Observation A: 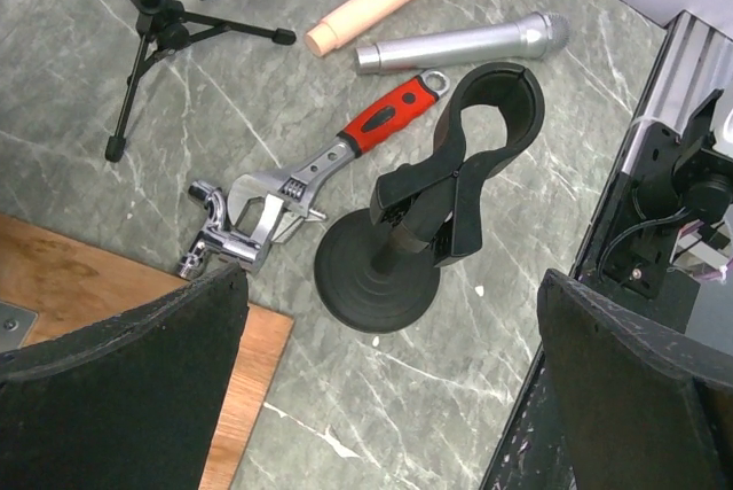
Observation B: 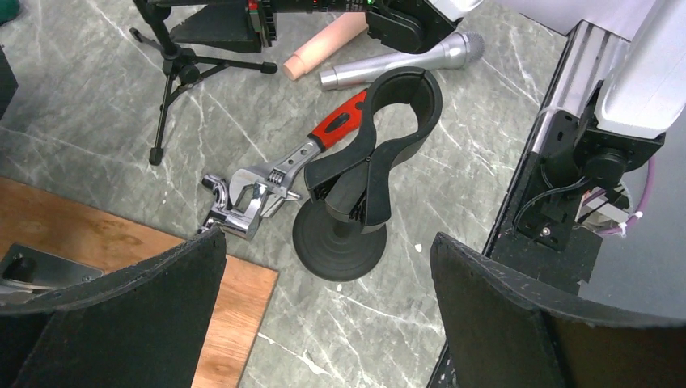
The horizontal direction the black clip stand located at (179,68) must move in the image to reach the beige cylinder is right.
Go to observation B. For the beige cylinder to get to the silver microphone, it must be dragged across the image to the right.
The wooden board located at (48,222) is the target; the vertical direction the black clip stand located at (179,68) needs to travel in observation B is down.
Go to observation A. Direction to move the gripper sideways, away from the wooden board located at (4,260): right.
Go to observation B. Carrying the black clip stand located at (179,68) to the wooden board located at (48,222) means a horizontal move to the left in the frame.
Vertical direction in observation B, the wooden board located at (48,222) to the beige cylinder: up.
